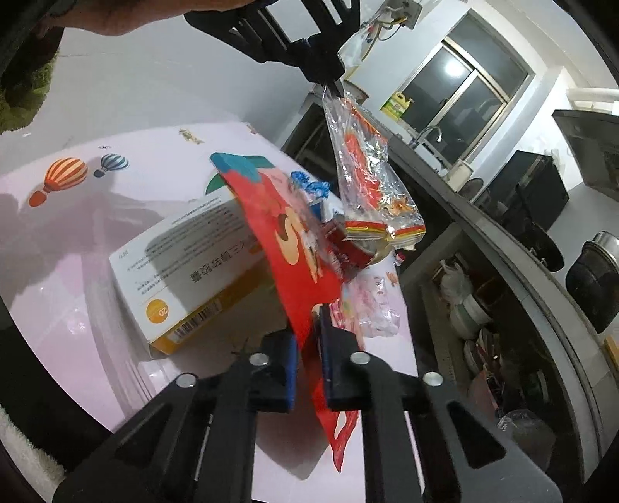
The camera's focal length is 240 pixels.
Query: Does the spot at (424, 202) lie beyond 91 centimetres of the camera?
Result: Yes
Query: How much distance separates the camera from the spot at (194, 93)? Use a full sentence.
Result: Along the camera's viewing axis, the spot at (194, 93) is 39.1 centimetres out.
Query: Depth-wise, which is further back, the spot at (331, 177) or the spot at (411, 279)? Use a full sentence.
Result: Of the spot at (331, 177) and the spot at (411, 279), the one sitting further away is the spot at (331, 177).
